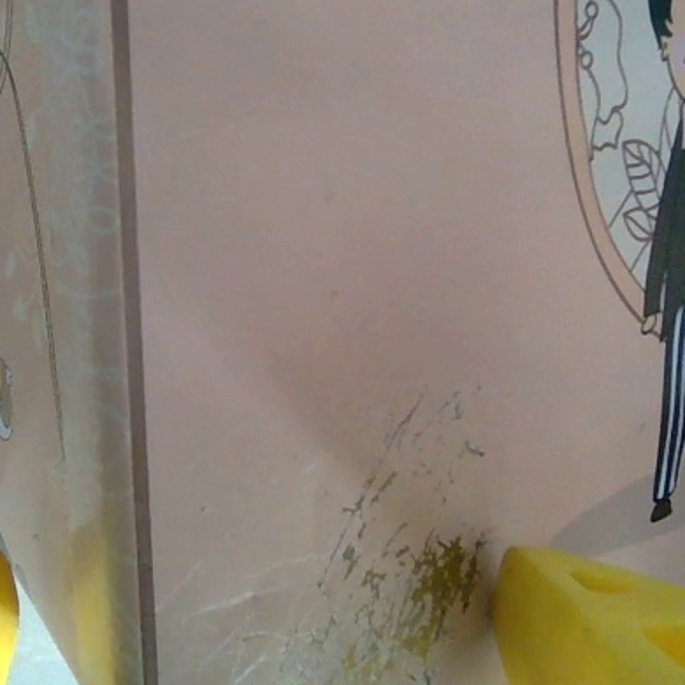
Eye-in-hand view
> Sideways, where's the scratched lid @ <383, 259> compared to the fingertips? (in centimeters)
1.4 cm to the right
